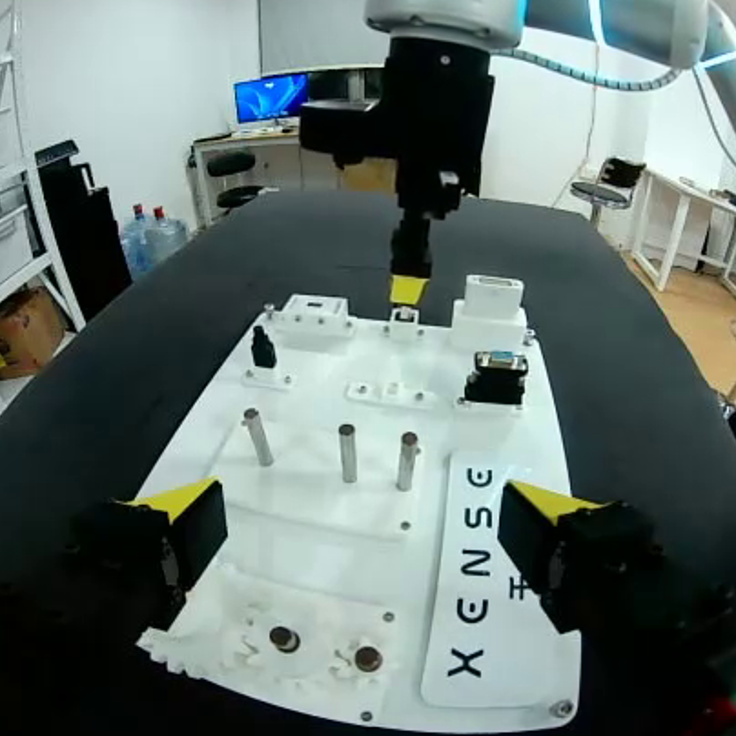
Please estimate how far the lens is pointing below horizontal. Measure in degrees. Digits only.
39
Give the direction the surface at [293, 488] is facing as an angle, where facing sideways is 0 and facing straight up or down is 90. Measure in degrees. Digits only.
88
